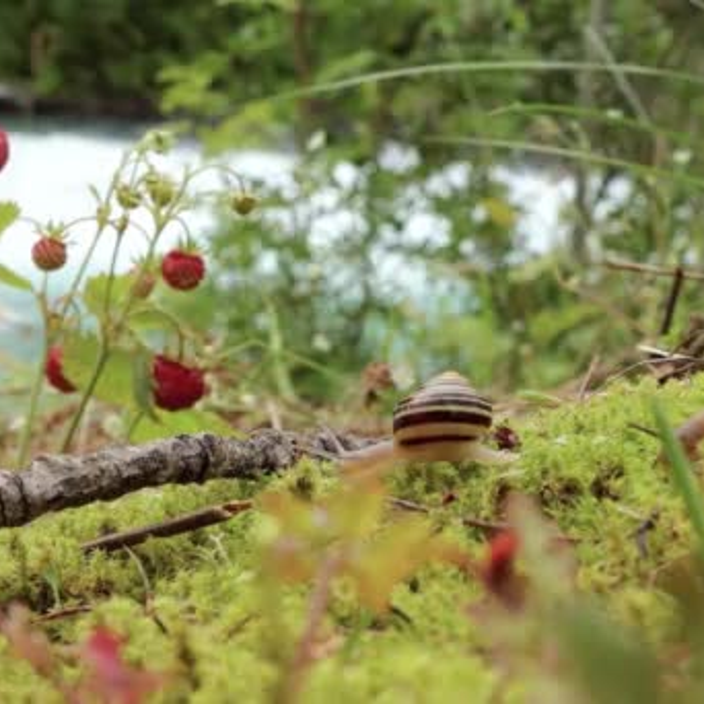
In this image, the depth of the fallen branch at (171, 525) is roughly 34.9 centimetres.
As far as I can tell, the point at (165, 458) is 35.5 centimetres from the camera.
In this image, the depth of the point at (15, 490) is roughly 34.1 centimetres.
Taking depth into account, the point at (165, 458) and the fallen branch at (171, 525) are 1.3 centimetres apart.
From where the picture was taken, the point at (171, 554) is about 34.9 centimetres away.
Measured from the camera, the point at (250, 466) is 36.6 centimetres away.
